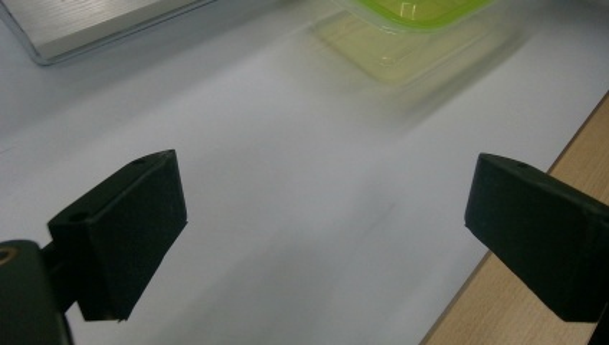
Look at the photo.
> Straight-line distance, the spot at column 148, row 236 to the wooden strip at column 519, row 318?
About 14.6 centimeters
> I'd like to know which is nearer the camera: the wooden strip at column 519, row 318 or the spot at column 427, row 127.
The wooden strip at column 519, row 318
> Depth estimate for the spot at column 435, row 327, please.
About 12.6 centimeters
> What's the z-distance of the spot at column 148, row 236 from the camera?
About 7.8 centimeters
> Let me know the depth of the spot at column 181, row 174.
About 15.9 centimeters
